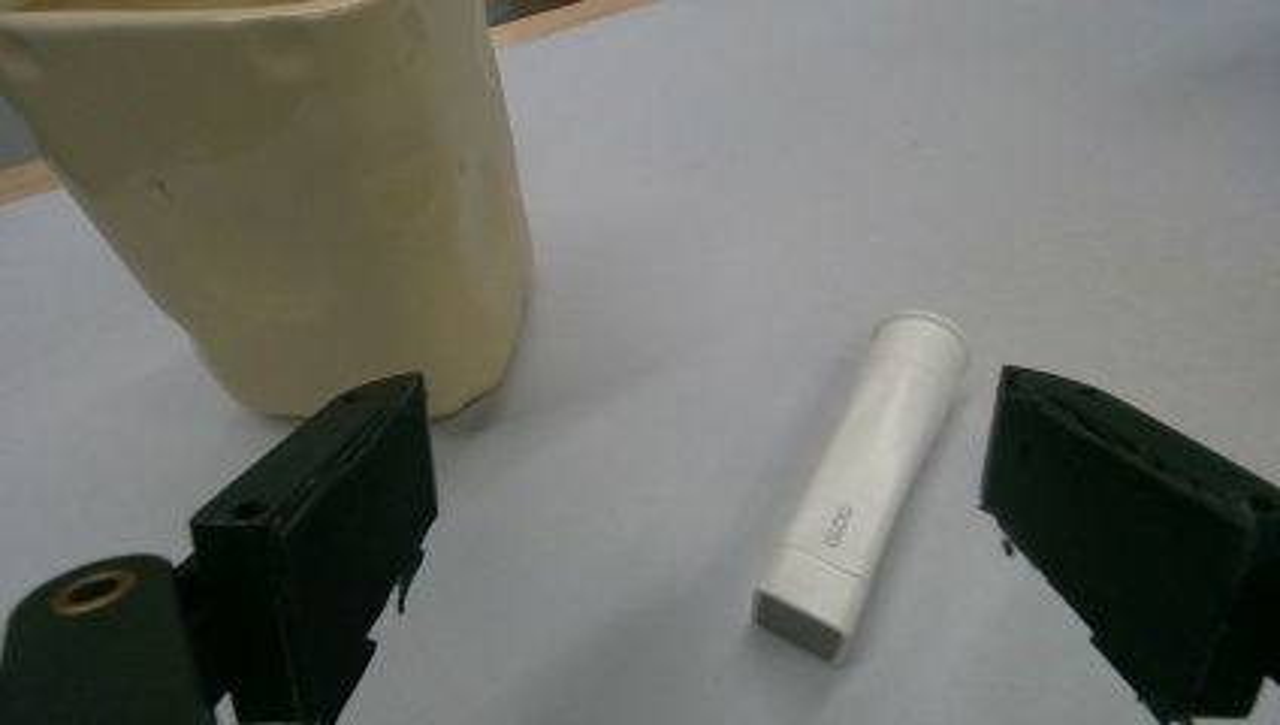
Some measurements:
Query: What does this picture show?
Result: A black two-fingered gripper is over a pale surface with a slim white tube-like object lying on it and a cream-yellow, cup-like container standing to the left.
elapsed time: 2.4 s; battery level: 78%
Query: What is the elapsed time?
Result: 2.4 s
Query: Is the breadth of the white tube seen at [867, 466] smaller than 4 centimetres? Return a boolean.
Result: true
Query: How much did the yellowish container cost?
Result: Can't tell from the photo.
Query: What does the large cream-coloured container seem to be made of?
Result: It seems to be made of glazed ceramic.
